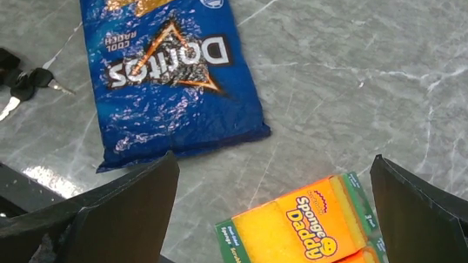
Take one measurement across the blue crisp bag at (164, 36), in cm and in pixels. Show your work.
Physical size ≈ 16.6 cm
Opposite edges: (88, 51), (234, 24)
Size in the image = sqrt((234 - 88)^2 + (51 - 24)^2) = 148 px
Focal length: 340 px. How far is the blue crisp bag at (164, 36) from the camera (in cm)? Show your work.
Distance from the camera = focal length * physical size / size in the image = 340 * 16.6 / 148 = 38.1 cm
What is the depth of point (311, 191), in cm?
31.9
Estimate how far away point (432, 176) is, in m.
0.40
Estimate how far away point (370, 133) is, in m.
0.41
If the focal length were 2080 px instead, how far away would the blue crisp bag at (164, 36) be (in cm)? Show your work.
Distance from the camera = focal length * physical size / size in the image = 2080 * 16.6 / 148 = 233.3 cm
